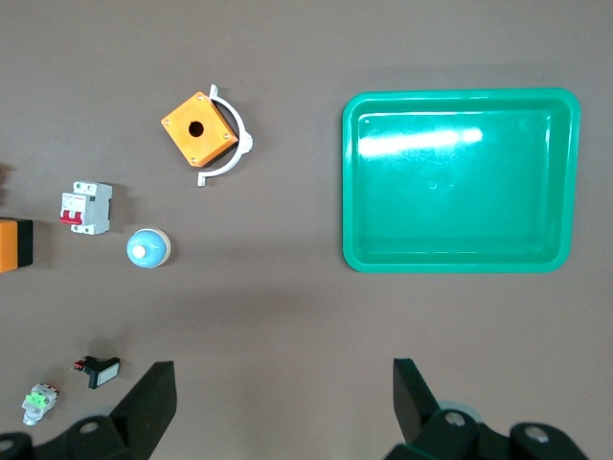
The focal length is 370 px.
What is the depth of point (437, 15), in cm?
53.3
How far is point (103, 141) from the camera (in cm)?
58.6
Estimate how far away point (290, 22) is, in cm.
54.6
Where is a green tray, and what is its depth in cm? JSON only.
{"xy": [458, 177], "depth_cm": 55.9}
